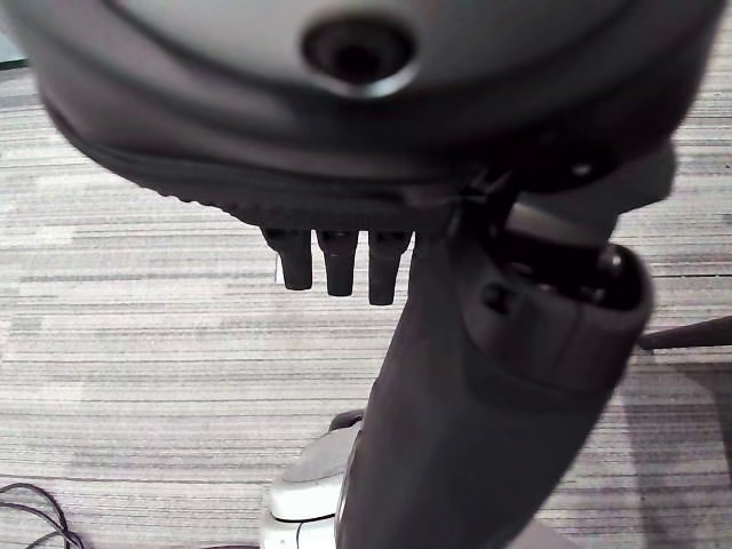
1. At what distance from the camera does the spot at (431, 406) appear in centimeters? Roughly is fine.
8
2. Give an estimate of the distance between the spot at (470, 355) and the spot at (279, 368). In centimeters, please. Roughly is fine.
50
3. How far away does the spot at (241, 396) sit from the point where this was shot in centimeters? Roughly is fine.
51
4. Of the two, the spot at (68, 371) and the spot at (586, 432), which is closest to the camera?
spot at (586, 432)
5. Between the spot at (716, 124) and the spot at (470, 355), what's closest to the camera?
spot at (470, 355)
6. Compute the depth of the spot at (279, 368) in camera coordinates. In centimeters, please. Roughly is fine.
52
